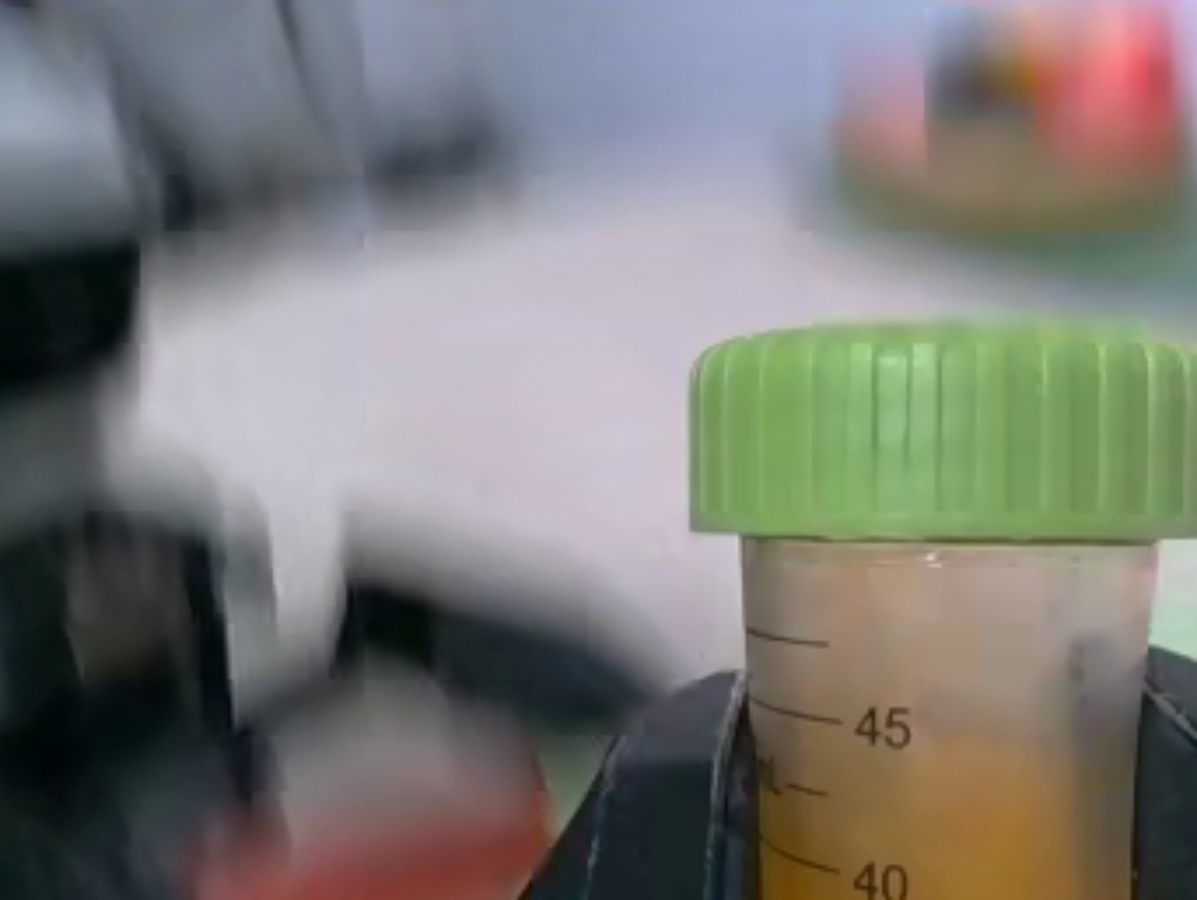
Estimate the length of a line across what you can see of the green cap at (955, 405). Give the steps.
Real span ≈ 1.3 cm
Edges: (955, 323), (955, 541)
Span in pixels = 541 - 323 = 218 px
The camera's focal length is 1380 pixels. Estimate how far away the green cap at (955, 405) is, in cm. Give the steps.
Distance = focal length * real span / span in pixels = 1380 * 1.3 / 218 = 8.2 cm
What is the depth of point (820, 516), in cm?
8.3
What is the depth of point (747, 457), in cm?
8.6
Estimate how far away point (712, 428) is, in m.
0.090
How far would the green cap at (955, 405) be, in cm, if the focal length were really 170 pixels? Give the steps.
Distance = focal length * real span / span in pixels = 170 * 1.3 / 218 = 1.0 cm
